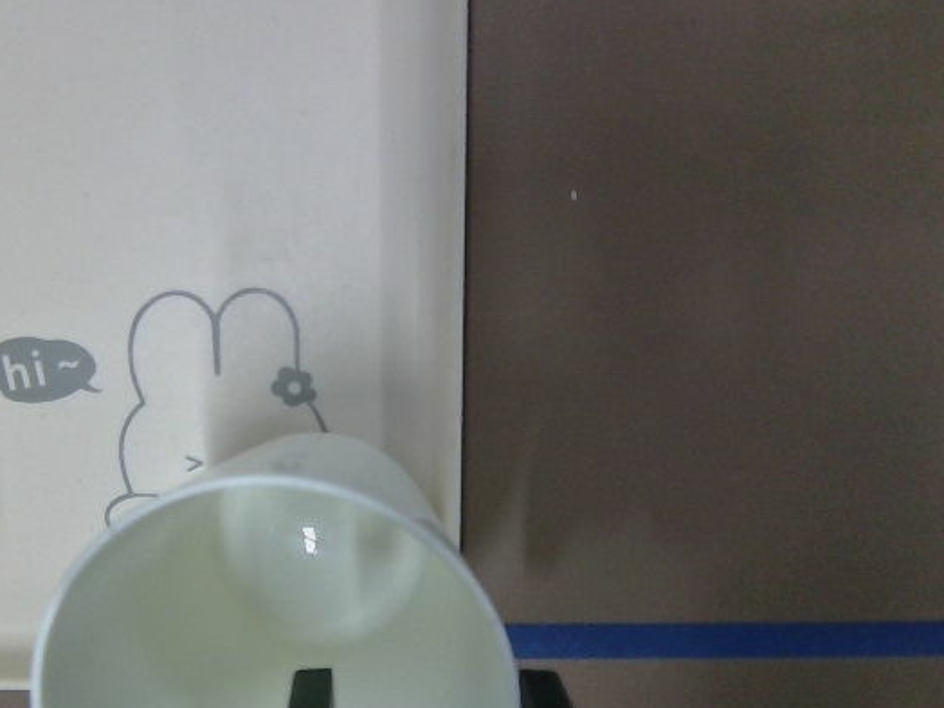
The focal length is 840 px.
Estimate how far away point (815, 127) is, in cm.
19.2
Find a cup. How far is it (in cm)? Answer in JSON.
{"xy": [305, 555], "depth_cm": 21.4}
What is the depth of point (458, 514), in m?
0.207
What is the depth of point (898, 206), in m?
0.195
